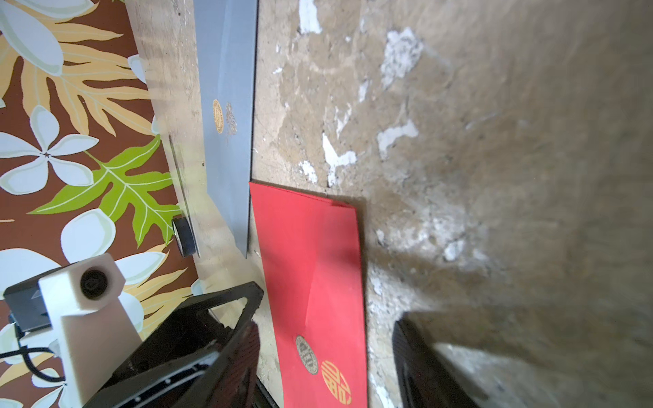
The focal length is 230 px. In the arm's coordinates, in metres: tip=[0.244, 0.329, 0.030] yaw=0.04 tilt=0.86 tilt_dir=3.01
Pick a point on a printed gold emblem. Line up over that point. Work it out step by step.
Printed gold emblem: pixel (334, 378)
Where the gripper would land: (357, 309)
Offset right in the image ≈ -0.015 m
Offset up in the image ≈ -0.058 m
Image right, in the arm's axes = (cos(yaw), sin(yaw)) = (cos(0.04), sin(0.04)) = (0.999, 0.040)
Image up, in the arm's axes = (-sin(yaw), cos(yaw)) = (-0.040, 0.999)
Move = offset right * image right + offset up * image up = -0.015 * (0.999, 0.040) + (-0.058) * (-0.040, 0.999) = (-0.013, -0.059) m
New position = tip + move = (0.244, 0.329) + (-0.013, -0.059) = (0.231, 0.270) m
Length of the move = sqrt((-0.013)^2 + (-0.059)^2) = 0.060 m
Lined up before the move (within 0.02 m)? 0.060 >= 0.02, so no
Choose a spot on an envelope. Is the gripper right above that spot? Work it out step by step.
Envelope: pixel (307, 227)
Where the gripper would land: (357, 309)
Offset right in the image ≈ -0.037 m
Offset up in the image ≈ 0.027 m
Image right, in the arm's axes = (cos(yaw), sin(yaw)) = (cos(0.04), sin(0.04)) = (0.999, 0.040)
Image up, in the arm's axes = (-sin(yaw), cos(yaw)) = (-0.040, 0.999)
Move = offset right * image right + offset up * image up = -0.037 * (0.999, 0.040) + 0.027 * (-0.040, 0.999) = (-0.038, 0.025) m
New position = tip + move = (0.244, 0.329) + (-0.038, 0.025) = (0.206, 0.354) m
Length of the move = sqrt((-0.038)^2 + 0.025^2) = 0.045 m
Lined up (within 0.02 m)? 0.045 >= 0.02, so no
